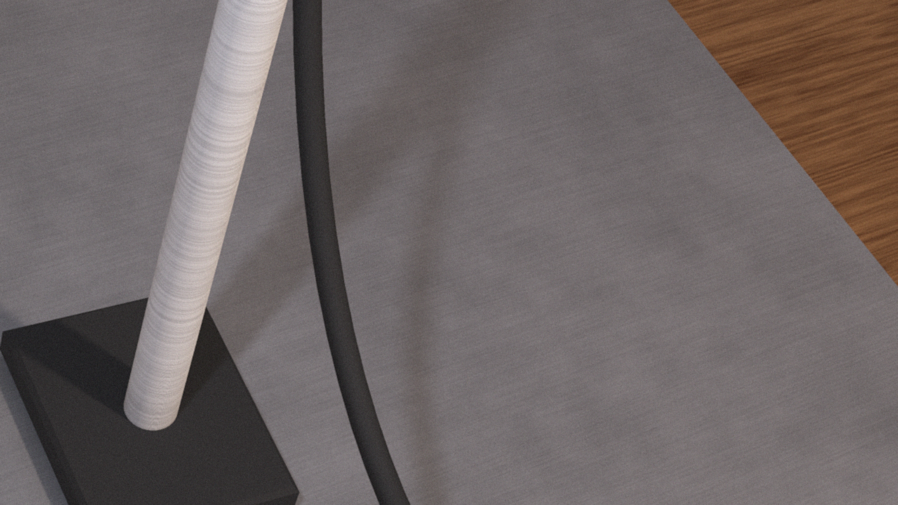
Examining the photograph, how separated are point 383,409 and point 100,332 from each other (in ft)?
0.368

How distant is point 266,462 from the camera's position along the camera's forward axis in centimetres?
84.4

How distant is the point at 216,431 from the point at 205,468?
0.057 ft

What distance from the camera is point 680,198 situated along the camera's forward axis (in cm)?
100.1

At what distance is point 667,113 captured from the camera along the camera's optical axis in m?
1.032

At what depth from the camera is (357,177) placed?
964 millimetres

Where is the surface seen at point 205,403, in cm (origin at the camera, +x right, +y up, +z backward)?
(-8.9, -5.6, -85.4)

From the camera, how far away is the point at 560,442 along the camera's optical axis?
2.959ft

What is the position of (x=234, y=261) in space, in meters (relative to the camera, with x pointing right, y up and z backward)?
(-0.085, -0.003, -0.920)

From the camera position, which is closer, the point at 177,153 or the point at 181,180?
the point at 181,180

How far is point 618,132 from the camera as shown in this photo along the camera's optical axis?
1017 mm

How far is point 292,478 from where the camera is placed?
0.845m

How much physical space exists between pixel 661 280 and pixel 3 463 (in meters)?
0.289

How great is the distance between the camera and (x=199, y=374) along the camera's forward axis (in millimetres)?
862

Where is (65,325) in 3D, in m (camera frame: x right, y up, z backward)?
(-0.142, -0.027, -0.861)

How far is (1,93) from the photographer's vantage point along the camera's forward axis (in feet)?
3.101

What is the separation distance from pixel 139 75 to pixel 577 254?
19.7 centimetres

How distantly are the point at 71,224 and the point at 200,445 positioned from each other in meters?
0.121

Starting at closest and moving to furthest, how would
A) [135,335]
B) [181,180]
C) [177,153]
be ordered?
[181,180], [135,335], [177,153]

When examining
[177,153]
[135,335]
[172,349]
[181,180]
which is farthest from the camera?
[177,153]

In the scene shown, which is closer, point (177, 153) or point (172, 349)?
point (172, 349)

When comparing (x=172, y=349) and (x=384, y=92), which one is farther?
(x=384, y=92)

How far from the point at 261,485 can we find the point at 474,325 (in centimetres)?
13.2
